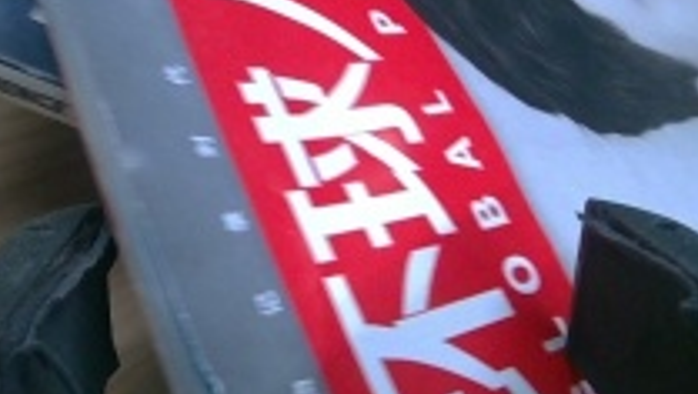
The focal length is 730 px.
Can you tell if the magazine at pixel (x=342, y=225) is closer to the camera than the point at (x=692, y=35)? yep
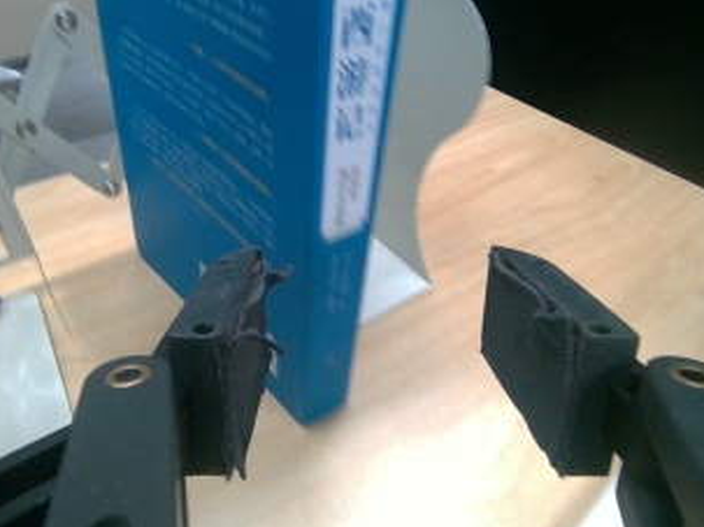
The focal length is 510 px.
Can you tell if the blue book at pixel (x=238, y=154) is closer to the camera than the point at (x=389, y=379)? yep
